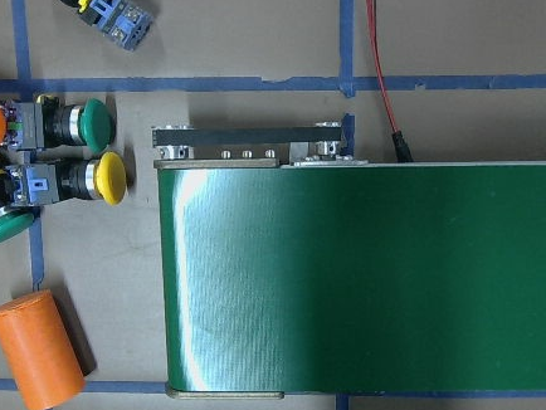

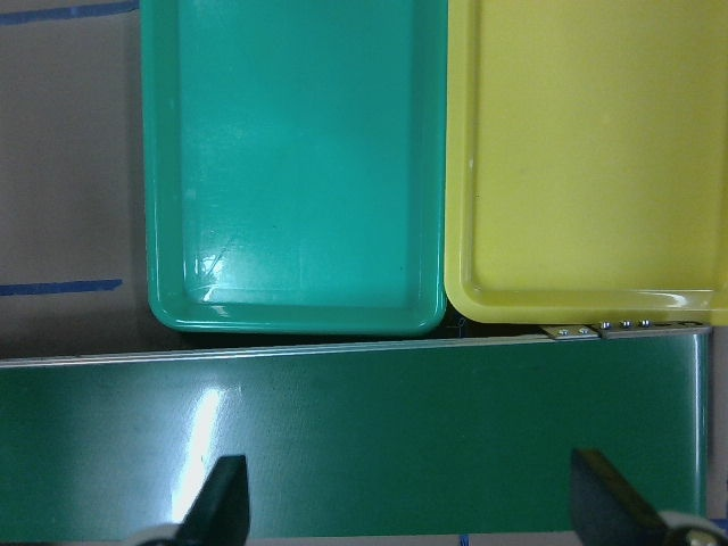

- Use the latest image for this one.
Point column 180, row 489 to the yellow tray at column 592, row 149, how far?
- Straight line: 43.5cm.
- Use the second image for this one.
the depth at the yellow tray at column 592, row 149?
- Its depth is about 43.9cm.
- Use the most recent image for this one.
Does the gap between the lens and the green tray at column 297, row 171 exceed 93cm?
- No.
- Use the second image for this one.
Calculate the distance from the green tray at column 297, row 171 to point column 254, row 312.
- Close to 12.8cm.
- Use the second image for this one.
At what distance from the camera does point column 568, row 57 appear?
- That's 43.2cm.
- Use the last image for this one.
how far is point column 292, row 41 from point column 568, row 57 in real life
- Just about 22.8cm.
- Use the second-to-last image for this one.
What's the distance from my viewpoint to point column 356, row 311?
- I'd estimate 37.0cm.
